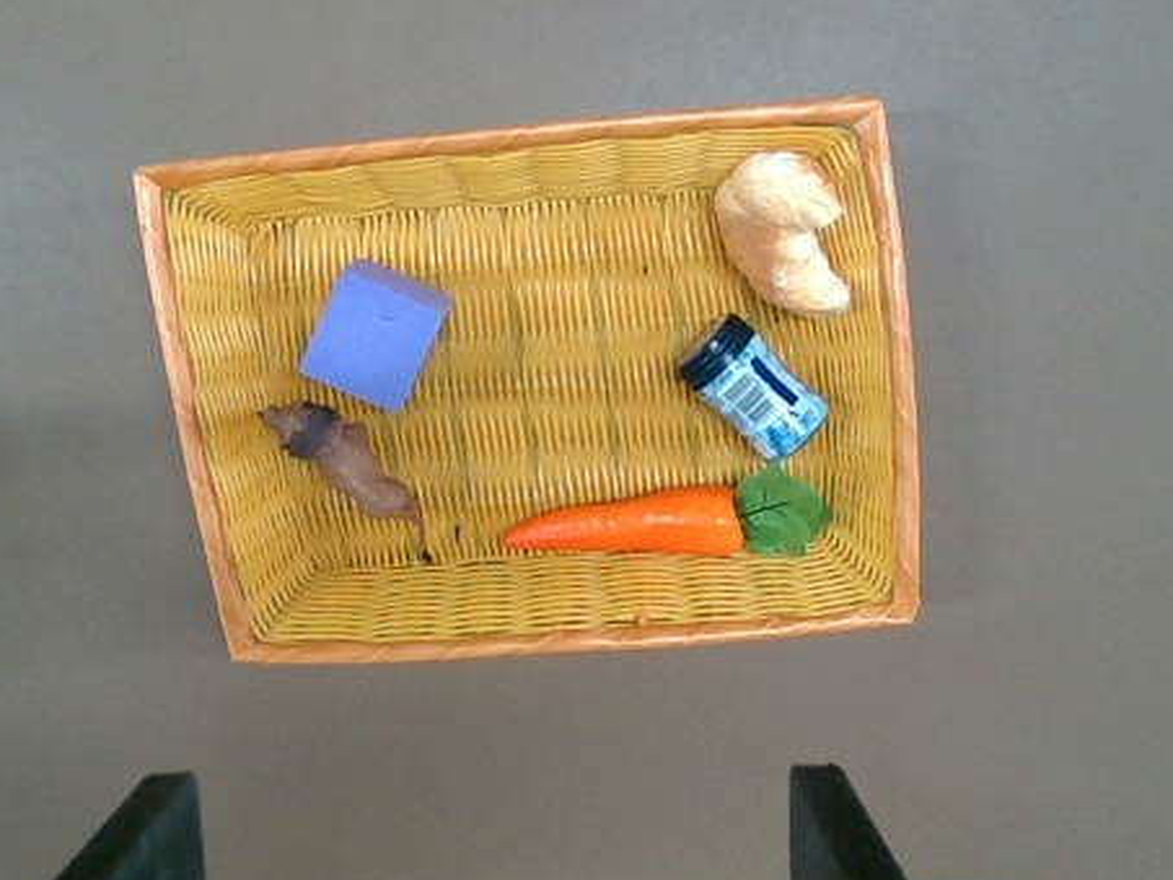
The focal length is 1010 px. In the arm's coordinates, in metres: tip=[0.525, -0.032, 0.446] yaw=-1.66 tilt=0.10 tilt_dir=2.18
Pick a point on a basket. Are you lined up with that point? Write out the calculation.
Basket: at (568, 239)
Where the gripper would land: (598, 384)
Gap right in the picture ≈ -0.018 m
Gap up in the picture ≈ 0.085 m
Picture right, in the arm's axes = (cos(yaw), sin(yaw)) = (cos(-1.66), sin(-1.66)) = (-0.089, -0.996)
Picture up, in the arm's axes = (-sin(yaw), cos(yaw)) = (0.996, -0.089)
Move = gap right * picture right + gap up * picture up = -0.018 * (-0.089, -0.996) + 0.085 * (0.996, -0.089) = (0.086, 0.010) m
New position = tip + move = (0.525, -0.032) + (0.086, 0.010) = (0.611, -0.022) m
Length of the move = sqrt(0.086^2 + 0.010^2) = 0.087 m
Lined up (within 0.02 m)? 0.087 >= 0.02, so no
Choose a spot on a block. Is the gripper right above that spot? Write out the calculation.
Block: at (384, 317)
Where the gripper would land: (598, 384)
Gap right in the picture ≈ -0.111 m
Gap up in the picture ≈ 0.045 m
Picture right, in the arm's axes = (cos(yaw), sin(yaw)) = (cos(-1.66), sin(-1.66)) = (-0.089, -0.996)
Picture up, in the arm's axes = (-sin(yaw), cos(yaw)) = (0.996, -0.089)
Move = gap right * picture right + gap up * picture up = -0.111 * (-0.089, -0.996) + 0.045 * (0.996, -0.089) = (0.055, 0.107) m
New position = tip + move = (0.525, -0.032) + (0.055, 0.107) = (0.580, 0.075) m
Length of the move = sqrt(0.055^2 + 0.107^2) = 0.120 m
Lined up (within 0.02 m)? 0.120 >= 0.02, so no
